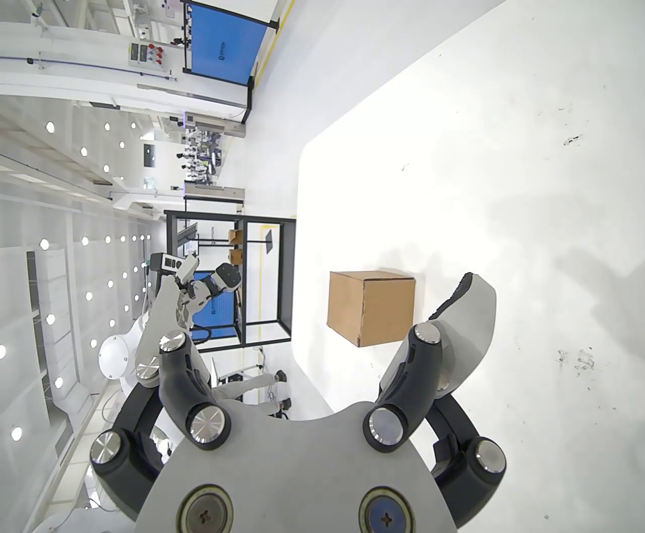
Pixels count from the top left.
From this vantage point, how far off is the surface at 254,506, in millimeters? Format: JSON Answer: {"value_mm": 46}
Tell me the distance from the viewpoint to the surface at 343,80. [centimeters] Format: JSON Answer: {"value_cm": 178.8}
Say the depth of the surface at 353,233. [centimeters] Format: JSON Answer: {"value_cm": 44.6}
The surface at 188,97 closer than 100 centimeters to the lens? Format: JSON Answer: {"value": false}
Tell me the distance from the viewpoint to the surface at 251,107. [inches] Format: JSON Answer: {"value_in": 167.1}
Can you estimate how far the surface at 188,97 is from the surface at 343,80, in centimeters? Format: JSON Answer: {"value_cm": 285.4}
